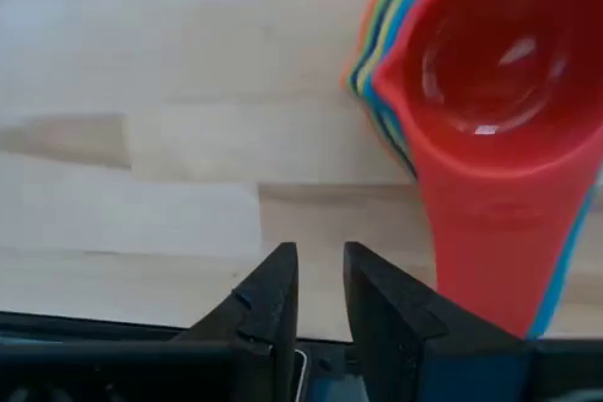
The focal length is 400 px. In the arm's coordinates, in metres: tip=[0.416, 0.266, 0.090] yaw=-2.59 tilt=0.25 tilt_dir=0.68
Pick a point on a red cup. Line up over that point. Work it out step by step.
Red cup: pixel (512, 74)
Where the gripper would land: (356, 159)
Offset right in the image ≈ 0.047 m
Offset up in the image ≈ 0.047 m
Image right, in the arm's axes = (cos(yaw), sin(yaw)) = (cos(-2.59), sin(-2.59)) = (-0.852, -0.524)
Image up, in the arm's axes = (-sin(yaw), cos(yaw)) = (0.524, -0.852)
Move = offset right × image right + offset up × image up = 0.047 × (-0.852, -0.524) + 0.047 × (0.524, -0.852) = (-0.015, -0.065) m
Target = tip + move = (0.416, 0.266) + (-0.015, -0.065) = (0.401, 0.201) m
Length of the move = √((-0.015)² + (-0.065)²) = 0.067 m
Lined up to begin with (within 0.02 m)? 0.067 ≥ 0.02, so no
